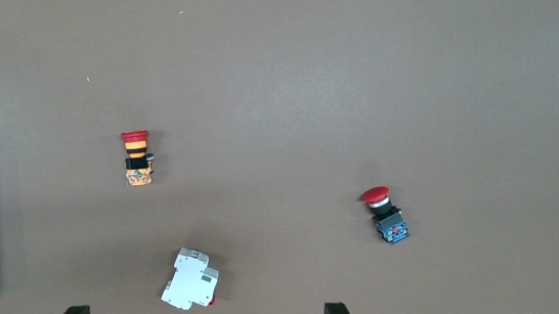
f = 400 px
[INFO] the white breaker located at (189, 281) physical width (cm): 6.3
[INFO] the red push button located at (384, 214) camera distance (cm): 56.1
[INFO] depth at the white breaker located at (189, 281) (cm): 56.4
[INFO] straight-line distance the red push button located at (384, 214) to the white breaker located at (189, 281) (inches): 11.5
